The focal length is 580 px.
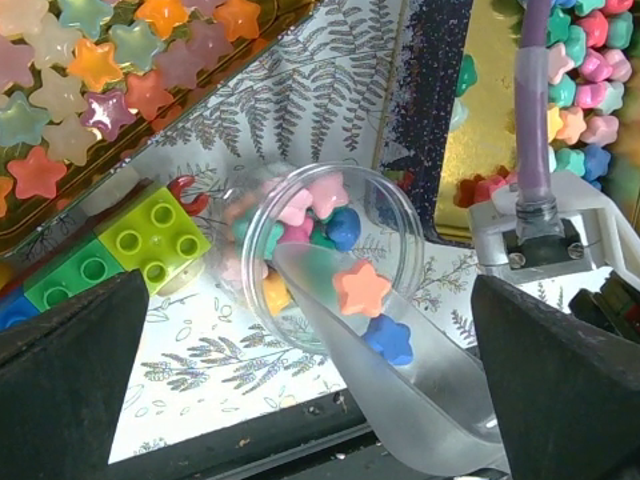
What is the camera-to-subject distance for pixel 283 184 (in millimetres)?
256

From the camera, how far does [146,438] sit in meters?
0.28

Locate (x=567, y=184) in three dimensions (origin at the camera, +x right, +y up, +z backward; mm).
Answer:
(85, 19, -197)

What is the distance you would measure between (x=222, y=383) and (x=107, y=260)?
11.0 centimetres

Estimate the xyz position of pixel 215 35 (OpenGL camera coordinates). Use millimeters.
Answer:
(-47, 92, -253)

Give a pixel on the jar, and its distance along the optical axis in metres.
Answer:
(407, 210), 0.273 metres

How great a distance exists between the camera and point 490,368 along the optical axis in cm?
13.4

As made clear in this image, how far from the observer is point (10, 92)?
223mm

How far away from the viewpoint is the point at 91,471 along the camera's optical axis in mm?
116

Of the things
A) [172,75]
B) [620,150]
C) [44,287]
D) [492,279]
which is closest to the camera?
[492,279]

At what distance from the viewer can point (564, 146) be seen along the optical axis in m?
0.36

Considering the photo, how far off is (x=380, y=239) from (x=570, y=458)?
223mm

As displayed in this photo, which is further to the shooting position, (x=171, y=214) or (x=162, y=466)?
(x=162, y=466)

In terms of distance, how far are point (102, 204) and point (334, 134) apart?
12.1 centimetres

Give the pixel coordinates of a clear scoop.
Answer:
[411,403]

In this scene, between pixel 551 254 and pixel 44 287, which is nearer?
pixel 551 254

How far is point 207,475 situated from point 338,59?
23.6cm

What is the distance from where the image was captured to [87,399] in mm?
113

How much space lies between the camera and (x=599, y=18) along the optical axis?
0.35 meters
